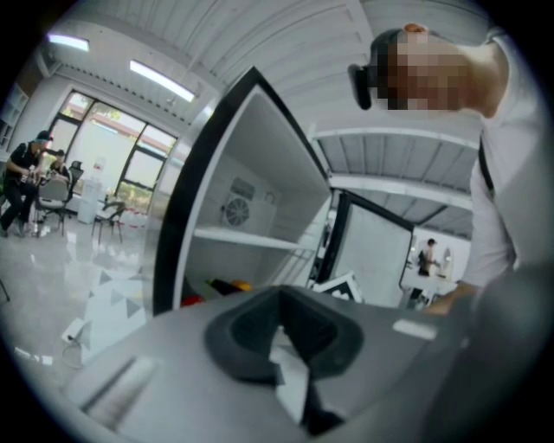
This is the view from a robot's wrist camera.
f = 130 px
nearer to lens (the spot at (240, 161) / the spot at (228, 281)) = spot at (240, 161)
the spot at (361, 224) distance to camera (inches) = 15.6
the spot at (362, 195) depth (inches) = 28.5
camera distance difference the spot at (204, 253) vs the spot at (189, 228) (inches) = 8.4
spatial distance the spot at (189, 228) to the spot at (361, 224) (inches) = 18.3
